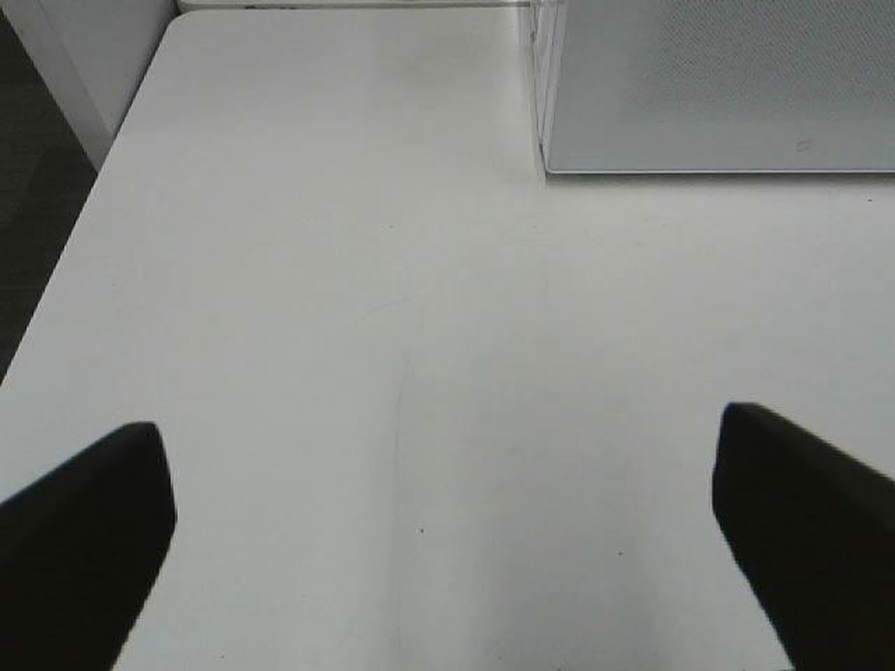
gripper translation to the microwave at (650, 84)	Right: 136 millimeters, up: 47 millimeters, forward: 357 millimeters
